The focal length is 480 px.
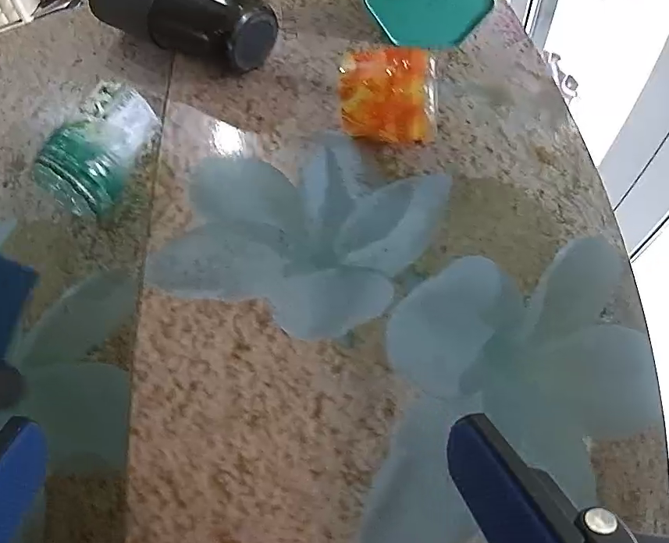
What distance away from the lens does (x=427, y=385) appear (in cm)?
25.9

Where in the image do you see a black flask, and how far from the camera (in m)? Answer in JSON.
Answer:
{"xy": [188, 13], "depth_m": 0.316}

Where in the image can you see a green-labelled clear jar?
[98,150]

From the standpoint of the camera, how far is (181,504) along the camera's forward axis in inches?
8.99

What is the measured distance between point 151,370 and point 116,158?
0.446ft

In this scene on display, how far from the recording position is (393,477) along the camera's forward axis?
0.777 ft

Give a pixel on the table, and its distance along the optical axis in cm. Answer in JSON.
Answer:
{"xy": [247, 423], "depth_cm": 24.9}

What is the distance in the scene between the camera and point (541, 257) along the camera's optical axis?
0.959 ft

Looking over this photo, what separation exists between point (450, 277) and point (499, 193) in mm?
76

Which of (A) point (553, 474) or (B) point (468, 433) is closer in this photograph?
(B) point (468, 433)

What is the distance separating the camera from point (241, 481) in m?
0.235

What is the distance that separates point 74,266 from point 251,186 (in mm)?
134

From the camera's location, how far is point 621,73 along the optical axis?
4.382 feet

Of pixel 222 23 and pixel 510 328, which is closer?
pixel 510 328

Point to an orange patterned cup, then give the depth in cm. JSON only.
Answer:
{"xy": [387, 95], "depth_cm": 28.1}

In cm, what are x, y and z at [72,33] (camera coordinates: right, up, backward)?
(-27.3, 26.5, -41.7)

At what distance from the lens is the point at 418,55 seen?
0.280 m

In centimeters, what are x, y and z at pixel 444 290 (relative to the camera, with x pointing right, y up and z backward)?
(6.6, -1.1, -28.3)

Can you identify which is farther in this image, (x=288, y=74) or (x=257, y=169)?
(x=288, y=74)

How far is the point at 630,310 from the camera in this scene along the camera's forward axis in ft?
0.906

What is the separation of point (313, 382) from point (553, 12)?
1.111 m
